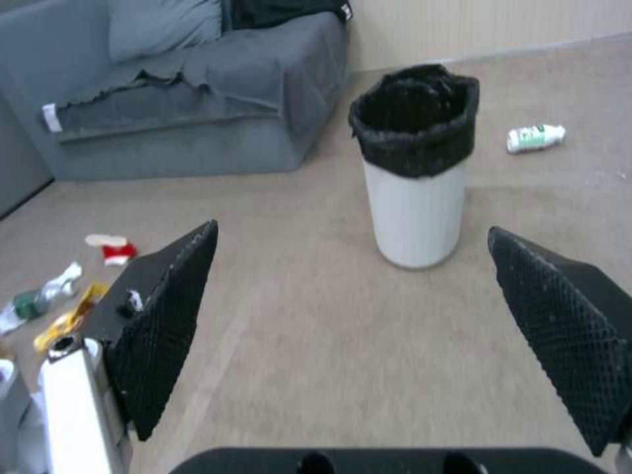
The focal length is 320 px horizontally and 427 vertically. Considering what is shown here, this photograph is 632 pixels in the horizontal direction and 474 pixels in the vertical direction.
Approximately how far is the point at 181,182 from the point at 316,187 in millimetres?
595

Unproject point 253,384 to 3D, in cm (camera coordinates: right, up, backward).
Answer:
(-11.5, -20.6, -61.9)

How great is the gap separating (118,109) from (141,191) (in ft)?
0.818

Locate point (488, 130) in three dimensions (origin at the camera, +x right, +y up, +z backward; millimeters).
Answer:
(557, 267, -1021)

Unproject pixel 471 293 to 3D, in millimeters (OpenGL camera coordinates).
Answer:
(313, -77, -641)

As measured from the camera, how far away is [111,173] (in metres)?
1.455

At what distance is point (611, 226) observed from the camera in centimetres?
66.5

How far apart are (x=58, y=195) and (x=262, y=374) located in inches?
57.92

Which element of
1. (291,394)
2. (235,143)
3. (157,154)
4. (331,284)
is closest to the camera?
(291,394)

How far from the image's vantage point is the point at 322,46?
114.8 cm

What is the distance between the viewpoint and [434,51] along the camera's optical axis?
1487mm

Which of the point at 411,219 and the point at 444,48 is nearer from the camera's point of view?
the point at 411,219

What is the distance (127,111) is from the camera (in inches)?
47.33

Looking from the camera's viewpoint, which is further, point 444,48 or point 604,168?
point 444,48

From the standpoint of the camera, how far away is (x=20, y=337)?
2.952 ft

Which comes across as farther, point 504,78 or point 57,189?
point 57,189

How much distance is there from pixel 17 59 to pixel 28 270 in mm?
760

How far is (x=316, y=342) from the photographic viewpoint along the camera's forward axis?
0.651m

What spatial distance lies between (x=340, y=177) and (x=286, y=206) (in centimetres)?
18.7

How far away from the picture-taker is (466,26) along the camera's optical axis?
1402 mm

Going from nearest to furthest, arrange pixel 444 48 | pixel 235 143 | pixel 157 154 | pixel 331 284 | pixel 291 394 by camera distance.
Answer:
pixel 291 394, pixel 331 284, pixel 235 143, pixel 157 154, pixel 444 48

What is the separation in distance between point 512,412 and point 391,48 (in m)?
1.377

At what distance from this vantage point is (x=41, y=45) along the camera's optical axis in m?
1.442
